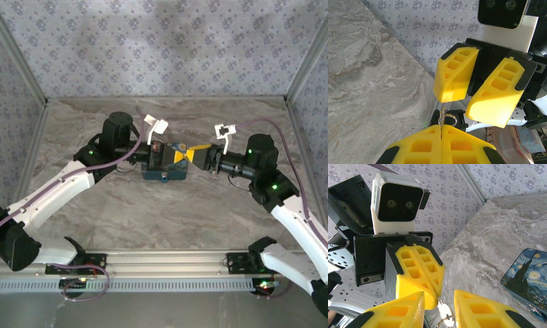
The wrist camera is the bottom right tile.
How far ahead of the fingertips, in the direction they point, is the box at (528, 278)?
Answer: 7.0 in from the fingertips.
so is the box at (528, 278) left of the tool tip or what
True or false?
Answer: false
